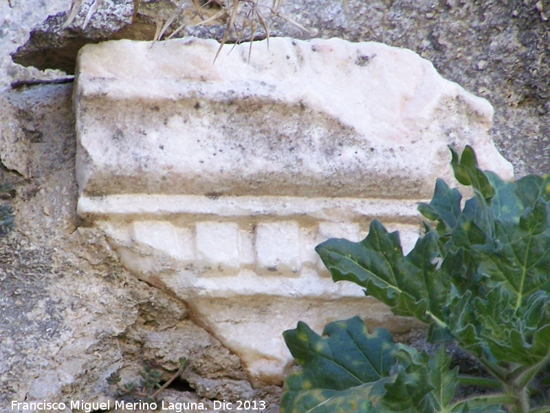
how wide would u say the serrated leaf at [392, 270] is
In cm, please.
6.8 centimeters
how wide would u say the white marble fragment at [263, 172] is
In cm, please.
37.6 centimeters
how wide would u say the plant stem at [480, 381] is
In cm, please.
0.7 centimeters
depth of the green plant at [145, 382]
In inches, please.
30.9 inches
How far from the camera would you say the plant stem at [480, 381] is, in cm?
75.0 centimeters
